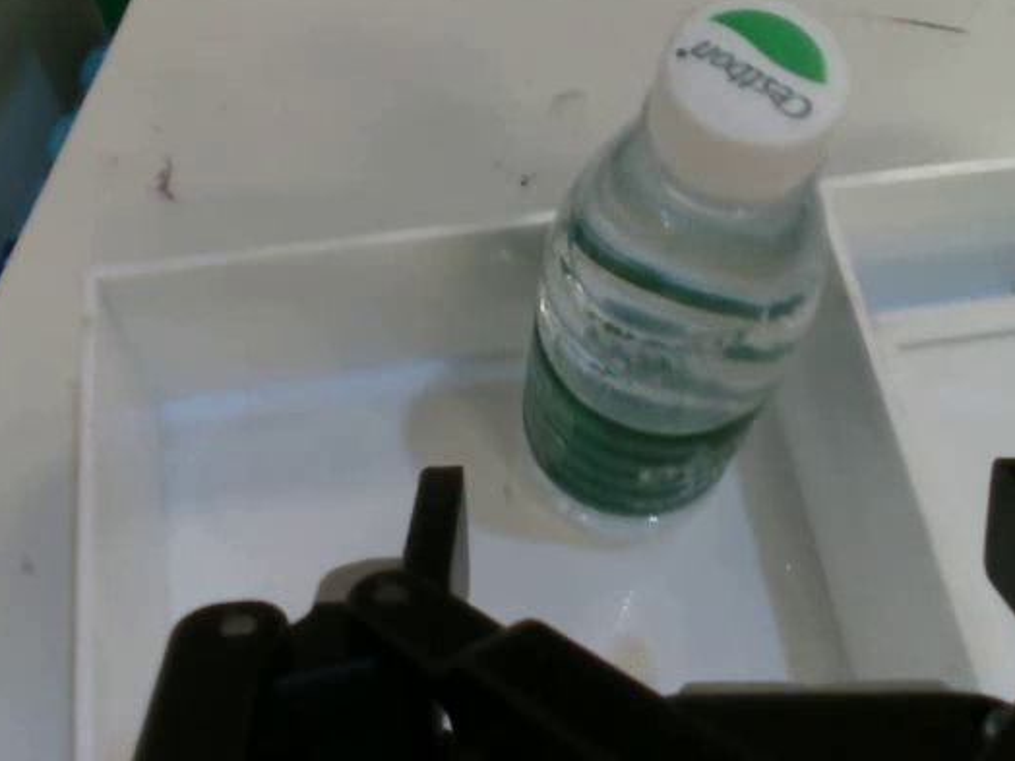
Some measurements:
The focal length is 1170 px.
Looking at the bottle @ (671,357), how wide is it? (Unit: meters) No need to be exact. 0.06 m
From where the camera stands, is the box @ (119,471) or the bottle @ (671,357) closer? The bottle
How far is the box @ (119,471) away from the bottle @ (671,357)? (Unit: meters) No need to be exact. 0.14 m
